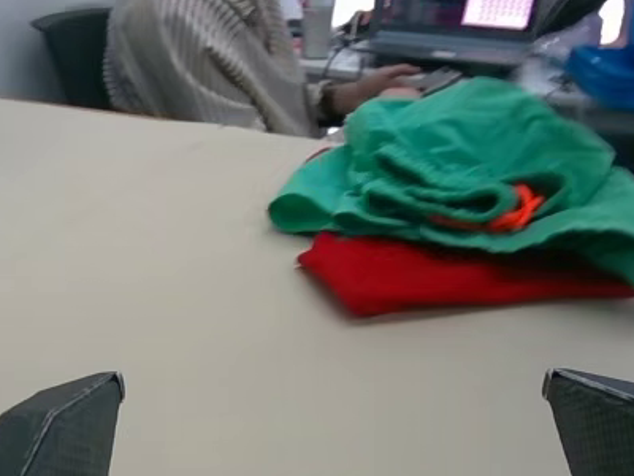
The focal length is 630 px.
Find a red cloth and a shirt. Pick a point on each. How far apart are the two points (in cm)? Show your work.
Red cloth: pixel (379, 276), depth ≈ 36.2 cm
Shirt: pixel (198, 43), depth ≈ 91.5 cm
Difference across the image ≈ 42.3 cm
Depth difference = 91.5 - 36.2 = 55.3 cm
Straight-line distance = √(difference across the image² + depth difference²) = √(42.3² + 55.3²) = 69.6 cm
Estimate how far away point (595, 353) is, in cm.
32.7
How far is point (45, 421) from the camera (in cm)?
7.4
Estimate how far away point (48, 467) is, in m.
0.071
